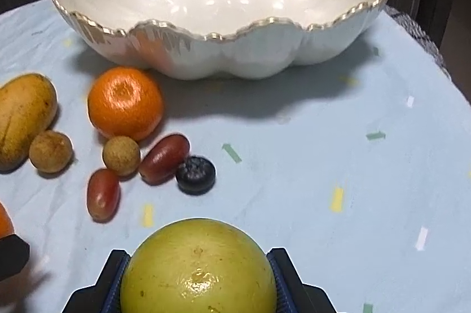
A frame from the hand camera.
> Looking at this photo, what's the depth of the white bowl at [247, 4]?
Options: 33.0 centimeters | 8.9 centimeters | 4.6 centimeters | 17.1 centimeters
33.0 centimeters
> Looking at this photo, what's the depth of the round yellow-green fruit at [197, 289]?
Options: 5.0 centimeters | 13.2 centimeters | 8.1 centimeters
8.1 centimeters
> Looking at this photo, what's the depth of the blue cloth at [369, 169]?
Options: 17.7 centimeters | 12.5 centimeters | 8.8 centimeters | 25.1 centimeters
17.7 centimeters
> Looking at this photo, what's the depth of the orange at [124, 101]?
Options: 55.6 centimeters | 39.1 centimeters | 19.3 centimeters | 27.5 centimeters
19.3 centimeters
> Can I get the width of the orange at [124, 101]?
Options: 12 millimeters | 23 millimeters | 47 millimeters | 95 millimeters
47 millimeters
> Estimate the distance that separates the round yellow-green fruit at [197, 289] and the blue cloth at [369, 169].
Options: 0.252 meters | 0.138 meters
0.138 meters
